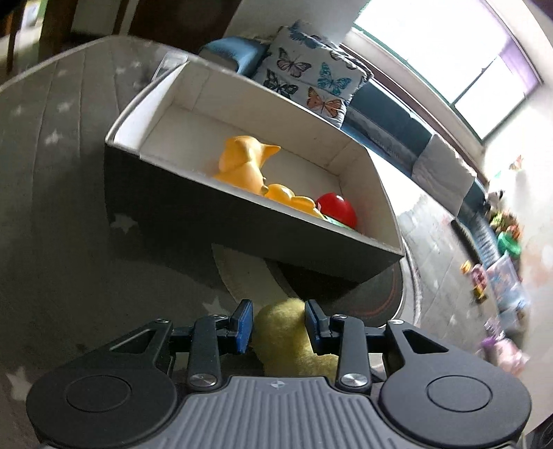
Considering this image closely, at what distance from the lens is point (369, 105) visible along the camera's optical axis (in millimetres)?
1617

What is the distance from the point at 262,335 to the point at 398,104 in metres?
1.931

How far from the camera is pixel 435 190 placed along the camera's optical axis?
174.2 centimetres

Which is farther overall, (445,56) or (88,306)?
(445,56)

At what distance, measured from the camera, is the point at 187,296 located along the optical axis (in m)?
0.179

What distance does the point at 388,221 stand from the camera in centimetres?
27.0

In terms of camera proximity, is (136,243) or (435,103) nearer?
(136,243)

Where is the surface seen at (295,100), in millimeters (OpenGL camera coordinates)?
(109, 715, -1363)

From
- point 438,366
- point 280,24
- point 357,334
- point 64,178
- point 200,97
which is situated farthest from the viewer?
point 280,24

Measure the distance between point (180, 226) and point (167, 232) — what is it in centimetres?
1.6

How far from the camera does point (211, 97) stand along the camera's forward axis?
290 millimetres

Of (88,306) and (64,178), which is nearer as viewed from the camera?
(88,306)

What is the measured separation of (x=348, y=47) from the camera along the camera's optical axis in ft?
6.071

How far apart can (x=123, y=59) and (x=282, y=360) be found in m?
0.524

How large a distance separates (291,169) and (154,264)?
0.711 ft

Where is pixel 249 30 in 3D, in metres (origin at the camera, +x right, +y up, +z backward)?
(-0.189, 1.359, -1.418)

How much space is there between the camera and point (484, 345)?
35.4cm

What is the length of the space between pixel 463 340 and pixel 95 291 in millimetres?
508

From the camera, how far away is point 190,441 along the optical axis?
3.5cm

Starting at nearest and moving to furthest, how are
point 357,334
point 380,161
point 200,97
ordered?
1. point 357,334
2. point 200,97
3. point 380,161

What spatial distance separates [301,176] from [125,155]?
0.239 m

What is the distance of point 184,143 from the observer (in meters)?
0.266

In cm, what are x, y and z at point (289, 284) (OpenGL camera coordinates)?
(1.2, -5.5, -23.3)
